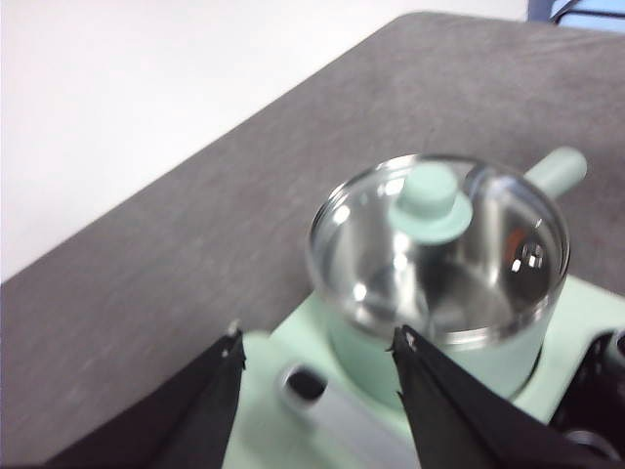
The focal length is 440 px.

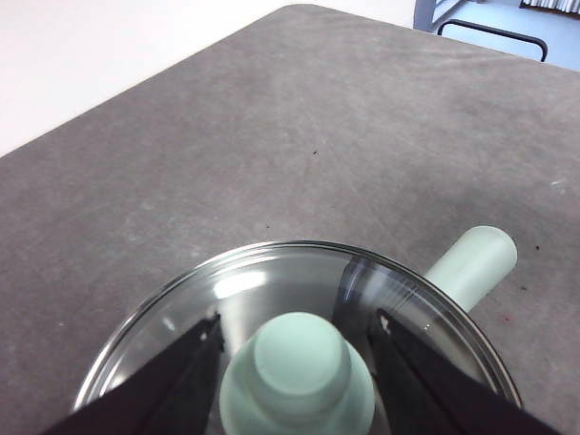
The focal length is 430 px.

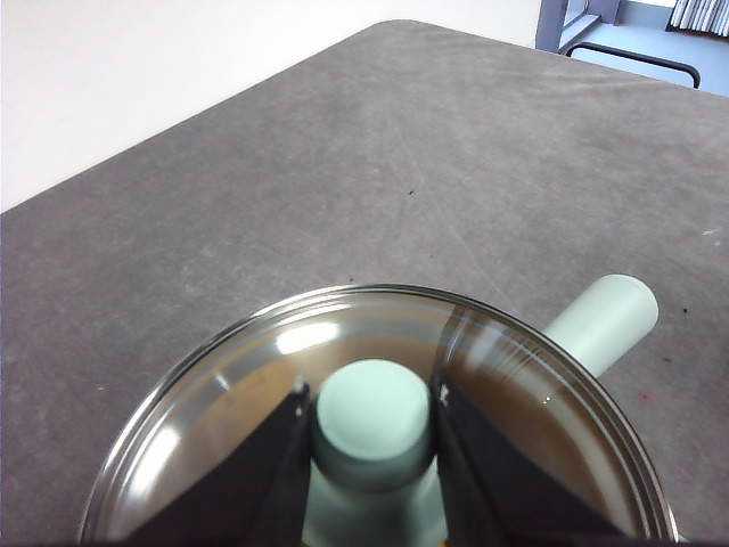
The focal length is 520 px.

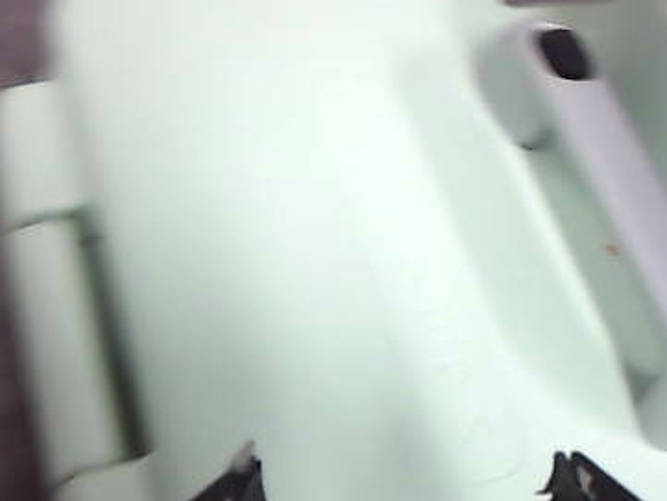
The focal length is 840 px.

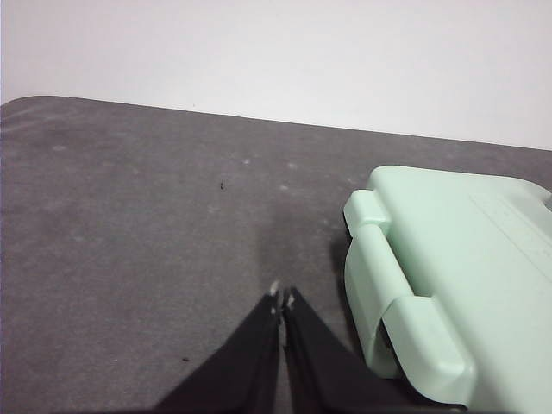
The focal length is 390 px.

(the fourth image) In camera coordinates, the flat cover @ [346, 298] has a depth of two hundred forty-three millimetres.
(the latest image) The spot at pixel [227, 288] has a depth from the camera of three hundred sixteen millimetres.
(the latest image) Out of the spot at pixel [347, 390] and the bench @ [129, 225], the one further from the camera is the bench @ [129, 225].
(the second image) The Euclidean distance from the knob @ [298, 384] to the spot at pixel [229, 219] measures three hundred seventeen millimetres.
